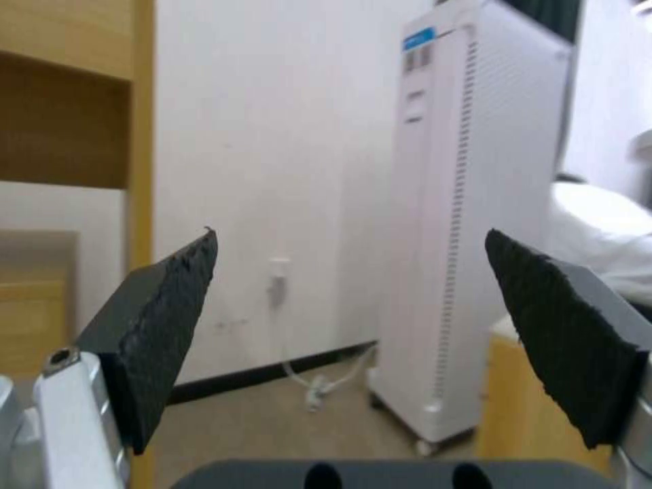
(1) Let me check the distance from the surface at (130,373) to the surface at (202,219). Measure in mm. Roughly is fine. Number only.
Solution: 1121
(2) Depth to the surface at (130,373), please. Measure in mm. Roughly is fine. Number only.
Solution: 73
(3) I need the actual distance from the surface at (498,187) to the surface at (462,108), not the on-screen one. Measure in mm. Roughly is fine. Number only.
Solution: 233
